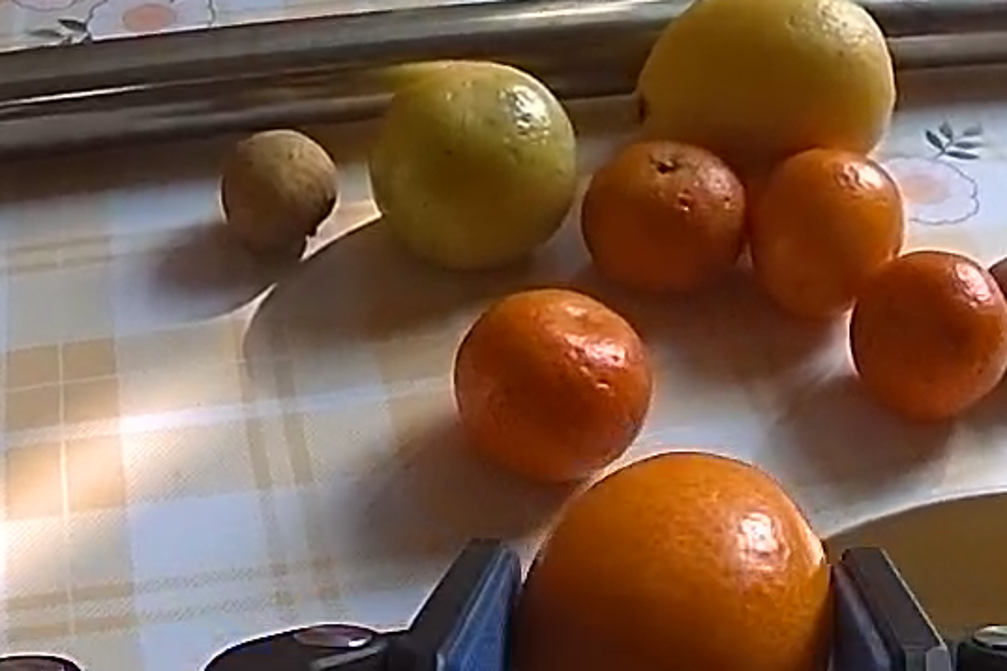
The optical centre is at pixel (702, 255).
Question: Could you estimate the x, y, z coordinates of the small round orange tangerine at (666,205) relative to the camera? I'd like them in millimeters, and the axes are x right, y down, z forward.
Answer: (0, -8, 310)

